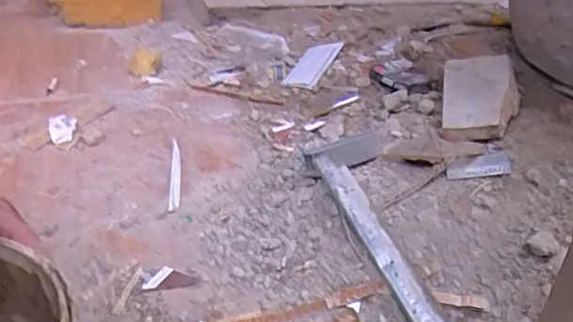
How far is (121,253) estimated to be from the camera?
0.590 m

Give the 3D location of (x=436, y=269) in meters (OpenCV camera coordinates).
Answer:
(0.141, 0.102, 0.535)

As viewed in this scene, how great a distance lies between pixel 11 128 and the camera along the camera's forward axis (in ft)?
2.481

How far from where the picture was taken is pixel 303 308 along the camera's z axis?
527 millimetres

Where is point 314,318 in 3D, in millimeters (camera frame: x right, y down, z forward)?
(25, 139, 506)

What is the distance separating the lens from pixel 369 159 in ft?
2.212

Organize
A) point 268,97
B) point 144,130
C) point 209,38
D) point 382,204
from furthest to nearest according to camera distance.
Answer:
point 209,38 > point 268,97 > point 144,130 > point 382,204

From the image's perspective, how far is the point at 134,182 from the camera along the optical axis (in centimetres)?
68.2

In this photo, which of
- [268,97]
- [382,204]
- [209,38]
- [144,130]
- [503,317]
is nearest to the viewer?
[503,317]

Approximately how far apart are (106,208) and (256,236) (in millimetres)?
174

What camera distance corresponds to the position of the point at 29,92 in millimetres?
834

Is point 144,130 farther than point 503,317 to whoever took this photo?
Yes

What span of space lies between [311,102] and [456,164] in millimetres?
278

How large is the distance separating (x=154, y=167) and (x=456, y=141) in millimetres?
369

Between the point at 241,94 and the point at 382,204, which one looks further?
the point at 241,94

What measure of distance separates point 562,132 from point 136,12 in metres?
0.738

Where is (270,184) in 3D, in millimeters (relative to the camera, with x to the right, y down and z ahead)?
(-20, 28, 684)

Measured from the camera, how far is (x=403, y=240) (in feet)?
1.856

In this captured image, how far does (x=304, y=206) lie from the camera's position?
0.634m

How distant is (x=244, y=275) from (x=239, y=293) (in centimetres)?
2.3

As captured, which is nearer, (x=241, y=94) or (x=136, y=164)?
(x=136, y=164)

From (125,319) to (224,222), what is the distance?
0.152 meters

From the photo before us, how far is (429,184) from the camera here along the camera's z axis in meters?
0.622
